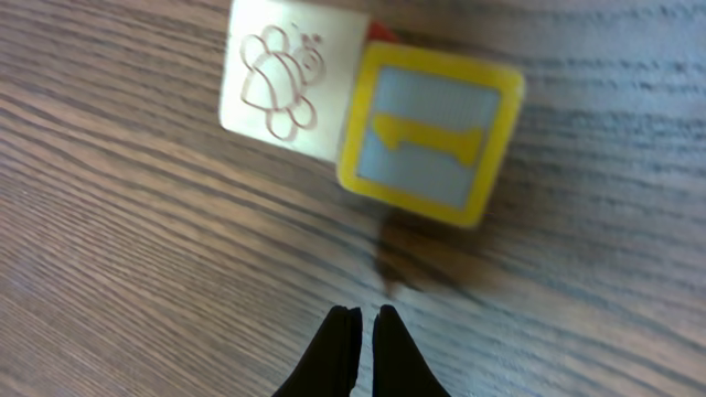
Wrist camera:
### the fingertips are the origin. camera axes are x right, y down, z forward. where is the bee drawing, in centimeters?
(-1.4, -5.8, -2.1)

